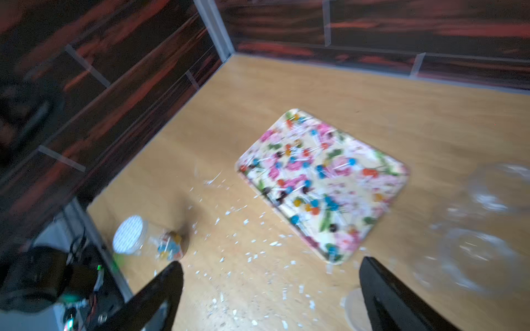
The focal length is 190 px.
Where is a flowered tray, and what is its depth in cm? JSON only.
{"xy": [326, 181], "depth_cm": 37.3}
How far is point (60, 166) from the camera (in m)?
0.530
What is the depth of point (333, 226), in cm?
32.5
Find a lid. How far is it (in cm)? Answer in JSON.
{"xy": [127, 235], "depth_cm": 30.4}
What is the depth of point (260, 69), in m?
0.655
